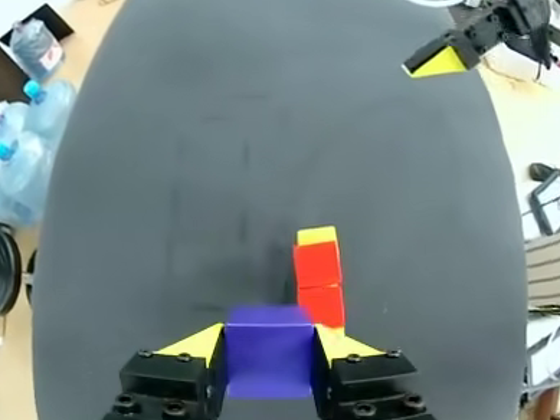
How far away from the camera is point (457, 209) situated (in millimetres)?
338

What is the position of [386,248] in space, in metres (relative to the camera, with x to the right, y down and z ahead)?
(0.120, 0.043, 0.325)

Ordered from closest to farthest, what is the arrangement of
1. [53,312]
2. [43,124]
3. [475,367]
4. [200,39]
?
[475,367] < [53,312] < [200,39] < [43,124]

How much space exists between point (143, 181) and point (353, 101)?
0.966 feet

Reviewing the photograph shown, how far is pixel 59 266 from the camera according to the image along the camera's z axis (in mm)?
320

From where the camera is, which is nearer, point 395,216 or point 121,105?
point 395,216

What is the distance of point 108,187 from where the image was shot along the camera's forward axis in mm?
352

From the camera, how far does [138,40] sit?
43.5 cm

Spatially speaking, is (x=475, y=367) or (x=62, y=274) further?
(x=62, y=274)

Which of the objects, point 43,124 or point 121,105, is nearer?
point 121,105

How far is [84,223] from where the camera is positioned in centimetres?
33.7

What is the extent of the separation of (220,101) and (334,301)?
30.4 cm

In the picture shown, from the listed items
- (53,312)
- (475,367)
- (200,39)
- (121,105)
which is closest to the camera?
(475,367)

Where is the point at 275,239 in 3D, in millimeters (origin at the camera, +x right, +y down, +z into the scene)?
(-5, 32, 331)

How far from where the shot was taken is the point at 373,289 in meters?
0.313

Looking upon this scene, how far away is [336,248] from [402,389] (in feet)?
0.477

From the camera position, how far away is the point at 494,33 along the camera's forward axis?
132 mm

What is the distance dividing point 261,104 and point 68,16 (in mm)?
2457

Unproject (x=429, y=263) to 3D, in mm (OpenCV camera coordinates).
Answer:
(175, 62, 319)

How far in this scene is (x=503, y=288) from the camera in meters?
0.306

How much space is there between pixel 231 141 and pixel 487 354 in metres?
0.426

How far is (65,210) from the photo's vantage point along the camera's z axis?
342 millimetres

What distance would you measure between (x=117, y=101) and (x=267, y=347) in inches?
17.24
